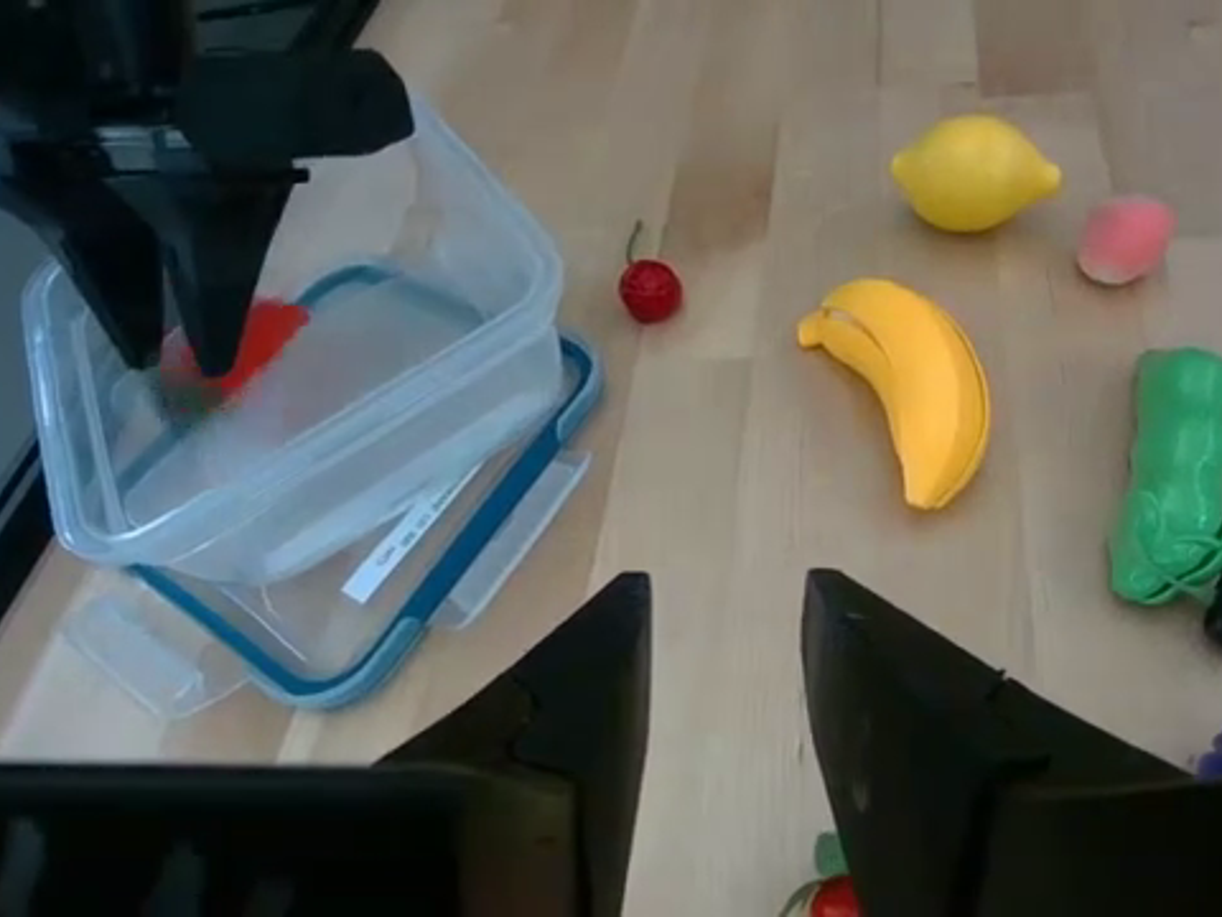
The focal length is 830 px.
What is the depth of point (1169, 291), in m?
0.302
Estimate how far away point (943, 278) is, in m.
0.327
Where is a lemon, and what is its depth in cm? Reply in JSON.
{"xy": [973, 174], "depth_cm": 31.1}
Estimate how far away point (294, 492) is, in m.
0.253
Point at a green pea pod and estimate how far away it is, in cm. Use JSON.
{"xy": [1179, 472], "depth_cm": 23.6}
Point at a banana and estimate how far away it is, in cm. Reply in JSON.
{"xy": [917, 383], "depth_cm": 26.7}
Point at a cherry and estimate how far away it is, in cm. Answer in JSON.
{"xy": [647, 289], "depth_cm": 33.4}
